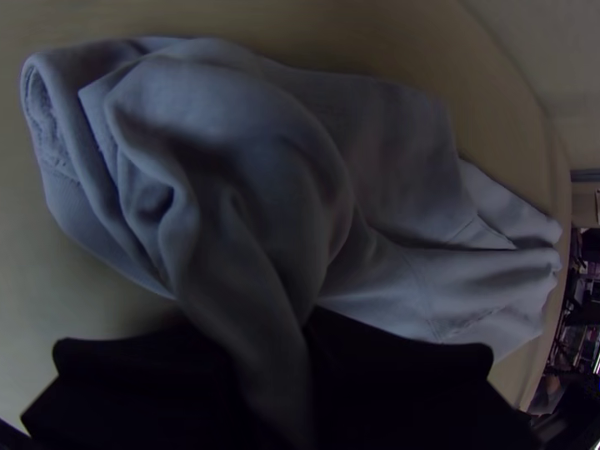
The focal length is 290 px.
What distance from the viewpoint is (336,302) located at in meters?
0.131

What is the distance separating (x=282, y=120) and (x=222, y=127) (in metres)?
0.020

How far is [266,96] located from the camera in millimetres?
88

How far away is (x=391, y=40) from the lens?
0.155 meters

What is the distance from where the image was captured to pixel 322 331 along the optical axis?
0.065 m

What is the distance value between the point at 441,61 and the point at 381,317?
0.648 feet

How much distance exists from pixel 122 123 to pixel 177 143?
0.021m

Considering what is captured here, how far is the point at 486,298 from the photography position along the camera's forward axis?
18.4 centimetres

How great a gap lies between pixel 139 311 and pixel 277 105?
90 mm

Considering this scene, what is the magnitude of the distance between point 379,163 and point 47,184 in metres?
0.146

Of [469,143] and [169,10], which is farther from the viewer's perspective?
[469,143]

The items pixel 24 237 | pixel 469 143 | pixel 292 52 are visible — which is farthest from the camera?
pixel 469 143

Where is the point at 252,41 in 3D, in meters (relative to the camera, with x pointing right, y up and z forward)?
(-0.020, 0.085, 0.112)

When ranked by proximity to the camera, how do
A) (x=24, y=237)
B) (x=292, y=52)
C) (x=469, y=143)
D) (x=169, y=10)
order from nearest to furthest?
(x=24, y=237) < (x=169, y=10) < (x=292, y=52) < (x=469, y=143)

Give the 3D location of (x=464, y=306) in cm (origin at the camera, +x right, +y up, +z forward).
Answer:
(11.7, -5.6, 17.3)

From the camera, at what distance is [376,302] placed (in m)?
0.141

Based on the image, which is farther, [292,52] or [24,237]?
[292,52]

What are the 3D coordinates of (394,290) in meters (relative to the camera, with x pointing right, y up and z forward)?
(0.050, -0.034, 0.143)

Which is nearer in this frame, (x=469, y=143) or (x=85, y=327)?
(x=85, y=327)

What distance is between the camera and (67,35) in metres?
0.071

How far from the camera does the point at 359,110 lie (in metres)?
0.133

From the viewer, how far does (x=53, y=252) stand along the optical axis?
78 millimetres
